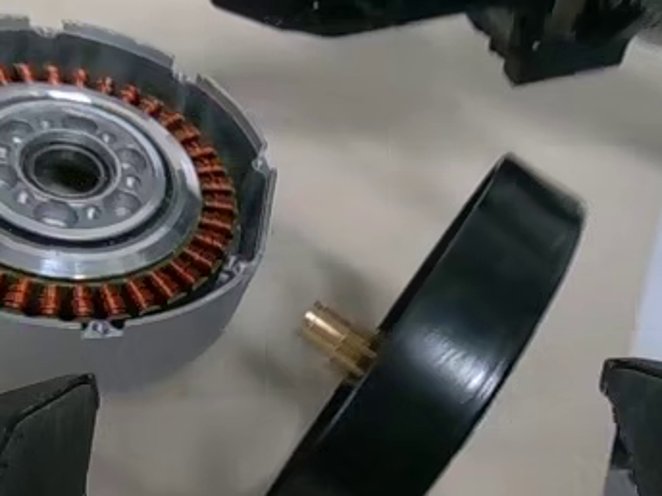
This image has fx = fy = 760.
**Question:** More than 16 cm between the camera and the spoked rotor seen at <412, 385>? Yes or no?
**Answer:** No

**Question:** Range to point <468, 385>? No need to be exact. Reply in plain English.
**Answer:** Relative to the camera, point <468, 385> sits at a depth of 11 cm.

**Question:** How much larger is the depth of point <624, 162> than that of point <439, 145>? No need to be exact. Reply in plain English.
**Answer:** The depth of point <624, 162> exceeds that of point <439, 145> by 4 cm.

